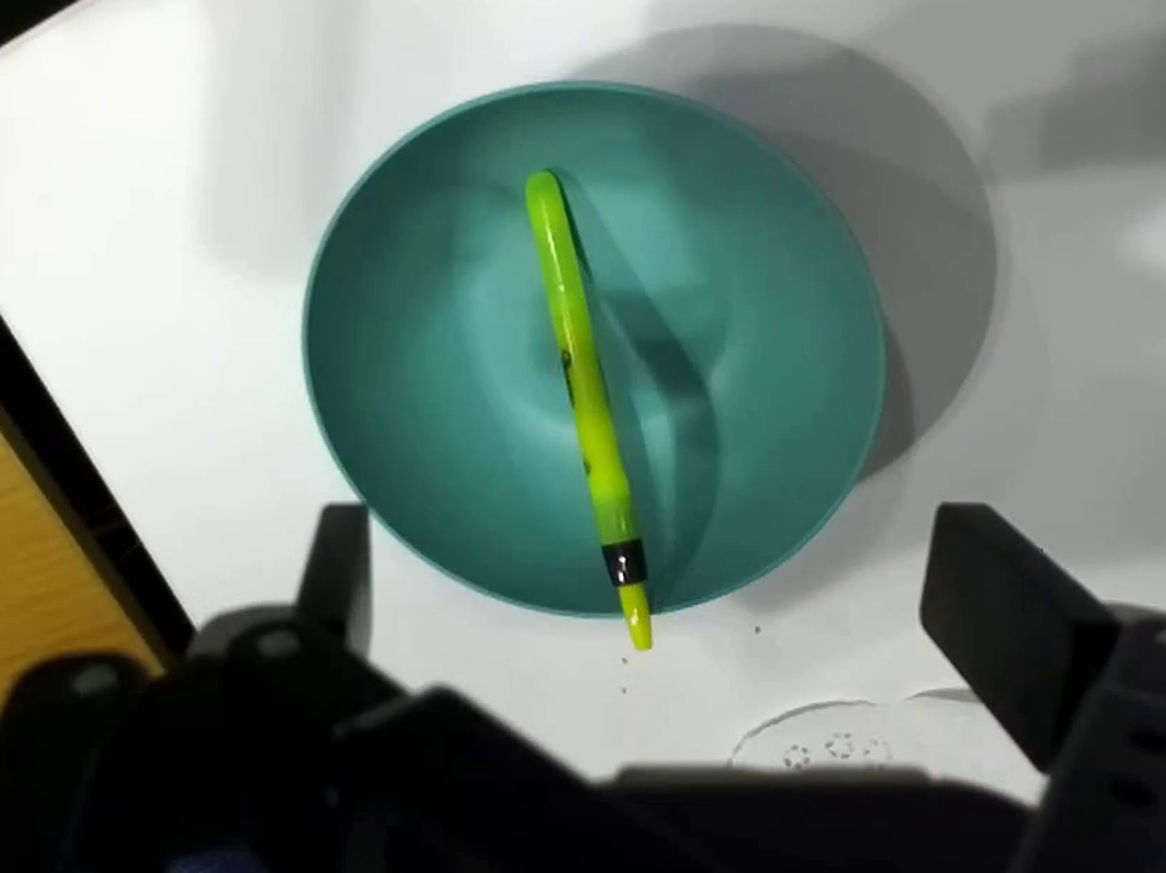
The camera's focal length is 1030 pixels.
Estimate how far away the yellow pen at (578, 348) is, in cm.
34.7
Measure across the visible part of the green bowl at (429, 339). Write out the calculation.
True size ≈ 17.5 cm
Opposite edges: (365, 173), (820, 527)
Size in the image = √((820 - 365)² + (527 - 173)²) = 576 px
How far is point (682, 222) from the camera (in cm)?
34.3
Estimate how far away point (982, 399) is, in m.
0.351
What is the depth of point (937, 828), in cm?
9.0
